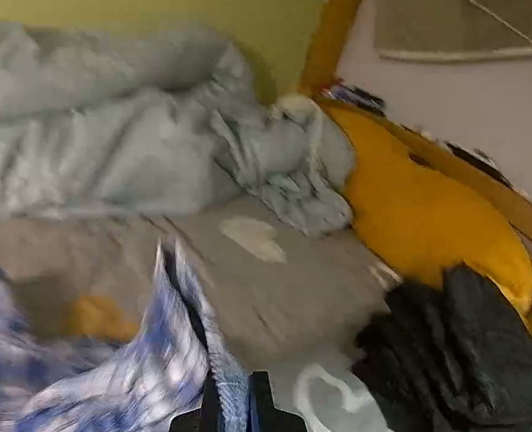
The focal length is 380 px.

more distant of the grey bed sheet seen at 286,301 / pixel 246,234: pixel 246,234
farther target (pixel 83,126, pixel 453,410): pixel 83,126
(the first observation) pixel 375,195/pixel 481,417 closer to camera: pixel 481,417
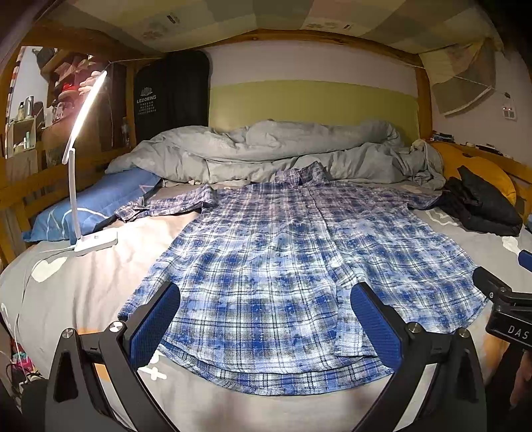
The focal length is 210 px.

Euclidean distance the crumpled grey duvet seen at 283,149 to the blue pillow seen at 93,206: 77.7 cm
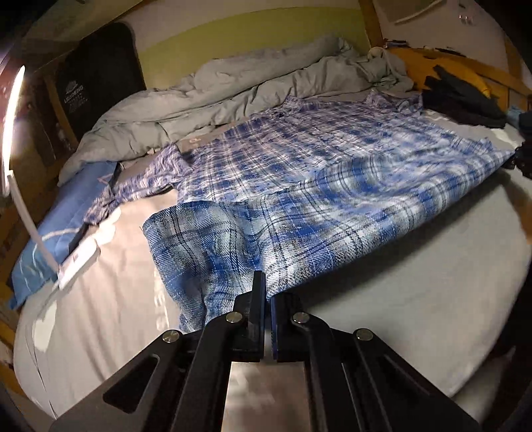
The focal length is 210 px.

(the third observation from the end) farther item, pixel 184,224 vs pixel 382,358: pixel 184,224
